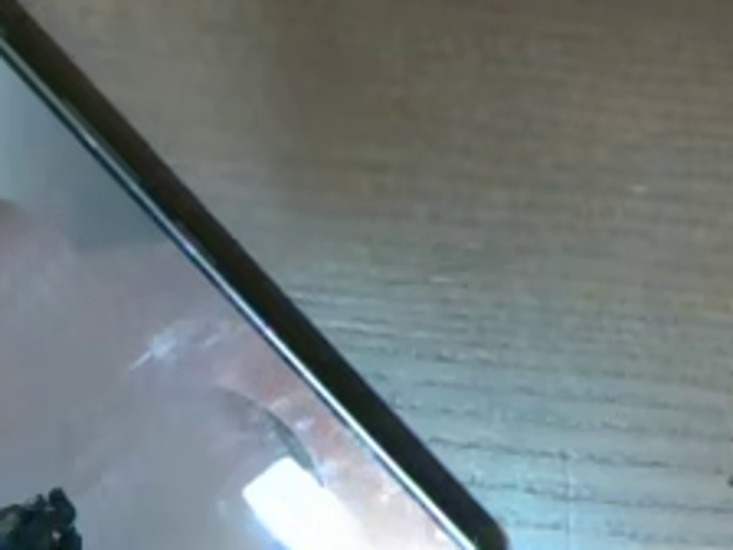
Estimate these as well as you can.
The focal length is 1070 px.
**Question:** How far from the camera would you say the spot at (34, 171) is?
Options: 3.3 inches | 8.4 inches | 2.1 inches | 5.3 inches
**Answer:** 8.4 inches

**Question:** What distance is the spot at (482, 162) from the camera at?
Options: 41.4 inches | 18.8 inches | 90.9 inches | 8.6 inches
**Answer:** 8.6 inches

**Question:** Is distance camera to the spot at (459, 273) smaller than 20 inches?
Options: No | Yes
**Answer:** Yes

